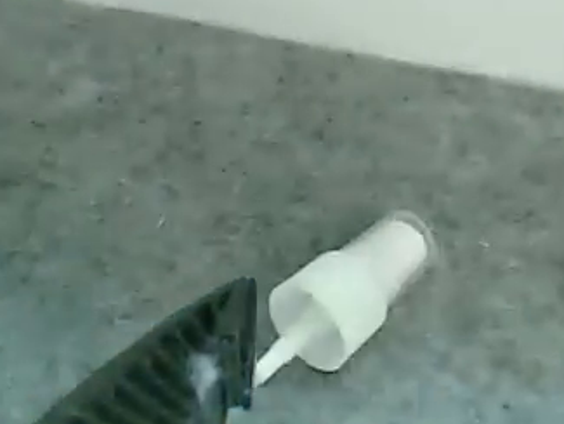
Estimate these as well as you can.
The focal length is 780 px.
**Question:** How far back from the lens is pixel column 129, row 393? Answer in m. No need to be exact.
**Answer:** 0.10 m

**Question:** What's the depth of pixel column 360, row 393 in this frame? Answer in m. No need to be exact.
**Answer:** 0.18 m

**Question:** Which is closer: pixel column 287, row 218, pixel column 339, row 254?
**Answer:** pixel column 339, row 254

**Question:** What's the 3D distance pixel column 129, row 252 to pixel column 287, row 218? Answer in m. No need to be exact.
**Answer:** 0.04 m

